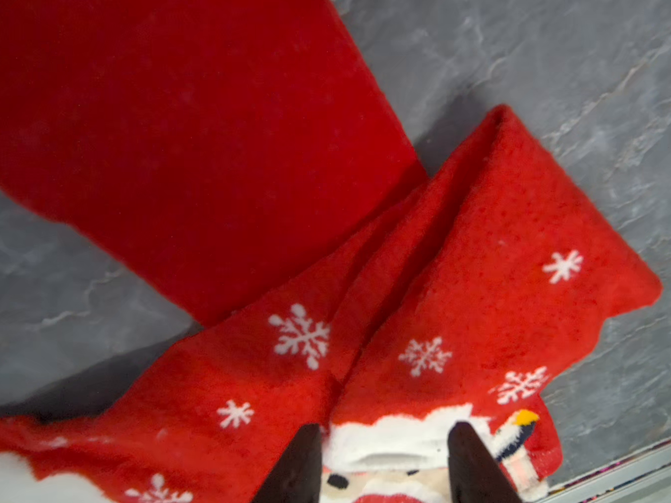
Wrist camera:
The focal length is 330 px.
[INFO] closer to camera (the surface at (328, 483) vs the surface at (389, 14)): The surface at (389, 14).
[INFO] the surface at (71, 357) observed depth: 0.111 m.
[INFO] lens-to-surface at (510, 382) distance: 0.106 m.
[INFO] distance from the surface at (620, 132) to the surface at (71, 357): 0.180 m.
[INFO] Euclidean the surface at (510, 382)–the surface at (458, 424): 0.031 m.
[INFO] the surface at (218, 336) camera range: 0.105 m.
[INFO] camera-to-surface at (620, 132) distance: 0.093 m.
